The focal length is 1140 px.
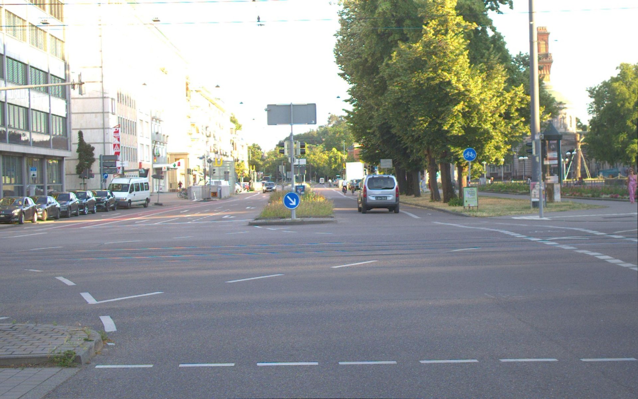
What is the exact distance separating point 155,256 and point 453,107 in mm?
35617

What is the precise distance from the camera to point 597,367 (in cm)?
976

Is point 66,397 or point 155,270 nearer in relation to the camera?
point 66,397

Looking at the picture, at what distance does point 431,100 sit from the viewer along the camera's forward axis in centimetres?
6010

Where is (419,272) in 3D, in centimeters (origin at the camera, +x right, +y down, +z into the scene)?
(170, 125, 1880)

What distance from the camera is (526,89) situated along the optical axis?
60.3m

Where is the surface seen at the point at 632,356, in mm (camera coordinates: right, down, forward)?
(2881, 1460, 10378)

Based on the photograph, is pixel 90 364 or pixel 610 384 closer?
pixel 610 384

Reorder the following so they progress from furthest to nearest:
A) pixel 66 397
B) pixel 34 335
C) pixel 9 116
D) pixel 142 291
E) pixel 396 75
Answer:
pixel 9 116, pixel 396 75, pixel 142 291, pixel 34 335, pixel 66 397

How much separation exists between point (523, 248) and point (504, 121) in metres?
37.4

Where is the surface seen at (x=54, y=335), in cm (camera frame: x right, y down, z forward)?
(-254, 135, 1102)

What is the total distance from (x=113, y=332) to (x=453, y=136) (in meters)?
49.9

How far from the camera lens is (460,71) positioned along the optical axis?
57350 millimetres

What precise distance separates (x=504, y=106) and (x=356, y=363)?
169 feet

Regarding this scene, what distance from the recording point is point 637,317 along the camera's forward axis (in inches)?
516

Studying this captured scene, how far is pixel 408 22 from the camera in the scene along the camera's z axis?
2697 inches

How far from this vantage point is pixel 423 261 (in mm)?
20751

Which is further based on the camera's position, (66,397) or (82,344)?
(82,344)

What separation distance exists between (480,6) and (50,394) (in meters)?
58.6

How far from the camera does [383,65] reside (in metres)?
74.4

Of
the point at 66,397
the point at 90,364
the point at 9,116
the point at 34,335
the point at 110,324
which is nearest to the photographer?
the point at 66,397

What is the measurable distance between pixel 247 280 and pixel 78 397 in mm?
9423

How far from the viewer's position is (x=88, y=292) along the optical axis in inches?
644
